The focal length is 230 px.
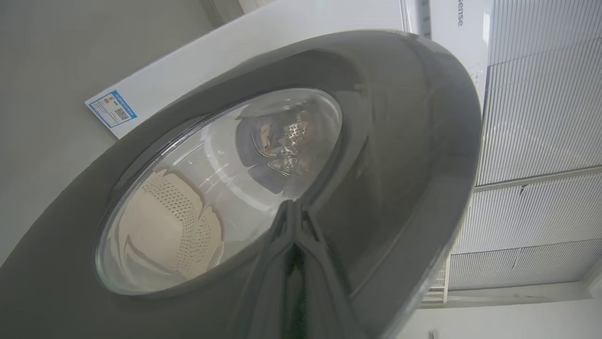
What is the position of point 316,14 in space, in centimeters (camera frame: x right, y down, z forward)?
(2.3, -22.4, 33.6)

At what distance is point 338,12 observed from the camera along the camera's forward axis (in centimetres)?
33.1

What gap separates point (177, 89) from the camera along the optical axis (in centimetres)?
45.3

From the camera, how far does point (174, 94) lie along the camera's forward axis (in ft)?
1.52

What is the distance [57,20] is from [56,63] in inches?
4.56

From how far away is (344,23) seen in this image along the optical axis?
34.0 centimetres

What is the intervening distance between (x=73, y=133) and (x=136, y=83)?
0.679 ft

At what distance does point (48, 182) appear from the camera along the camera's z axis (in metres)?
0.43

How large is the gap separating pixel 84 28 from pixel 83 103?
20.6cm

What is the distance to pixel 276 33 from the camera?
36.1 centimetres

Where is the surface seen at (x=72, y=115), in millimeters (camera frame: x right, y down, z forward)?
(-527, -113, 500)

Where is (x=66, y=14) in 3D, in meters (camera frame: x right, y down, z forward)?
(-0.577, -0.369, 0.516)

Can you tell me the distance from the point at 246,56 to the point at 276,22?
78 millimetres

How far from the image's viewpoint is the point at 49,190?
43.4 cm

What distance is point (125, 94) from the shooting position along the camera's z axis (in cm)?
47.9

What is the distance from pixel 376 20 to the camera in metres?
0.33
